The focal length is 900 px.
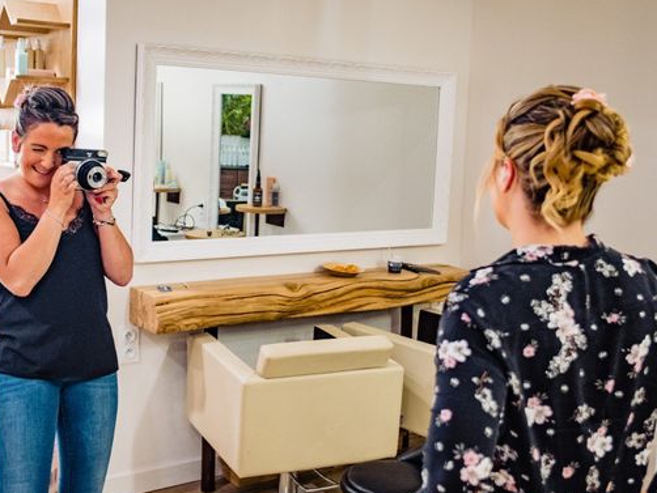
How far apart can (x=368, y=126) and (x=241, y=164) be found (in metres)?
0.67

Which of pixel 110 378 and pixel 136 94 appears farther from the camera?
pixel 136 94

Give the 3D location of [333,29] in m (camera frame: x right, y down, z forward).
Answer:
(0.02, -0.89, 3.73)

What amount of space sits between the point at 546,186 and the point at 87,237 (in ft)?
4.58

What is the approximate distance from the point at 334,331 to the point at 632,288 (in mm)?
2355

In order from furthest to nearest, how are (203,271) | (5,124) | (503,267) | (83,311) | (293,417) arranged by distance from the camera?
1. (5,124)
2. (203,271)
3. (293,417)
4. (83,311)
5. (503,267)

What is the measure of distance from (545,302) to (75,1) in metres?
2.64

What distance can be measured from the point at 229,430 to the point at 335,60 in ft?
5.33

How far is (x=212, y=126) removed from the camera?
11.5 ft

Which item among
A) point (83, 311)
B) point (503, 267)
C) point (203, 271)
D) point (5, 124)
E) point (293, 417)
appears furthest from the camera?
point (5, 124)

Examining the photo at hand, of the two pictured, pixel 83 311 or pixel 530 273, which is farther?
pixel 83 311

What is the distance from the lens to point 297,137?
12.5 ft

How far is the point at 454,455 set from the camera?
45.9 inches

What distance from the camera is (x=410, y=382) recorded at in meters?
3.33

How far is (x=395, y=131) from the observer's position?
4.10 m

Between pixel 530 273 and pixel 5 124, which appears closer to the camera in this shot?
pixel 530 273

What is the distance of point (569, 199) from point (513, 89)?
9.42 feet

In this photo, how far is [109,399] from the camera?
2.32m

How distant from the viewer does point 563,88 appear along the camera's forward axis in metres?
1.28

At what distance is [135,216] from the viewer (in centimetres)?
331

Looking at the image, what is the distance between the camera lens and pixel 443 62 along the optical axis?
411 centimetres

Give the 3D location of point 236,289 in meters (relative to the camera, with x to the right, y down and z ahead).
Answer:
(-0.34, 0.16, 3.35)

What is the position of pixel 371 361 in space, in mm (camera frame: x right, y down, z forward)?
(142, 384, 3015)
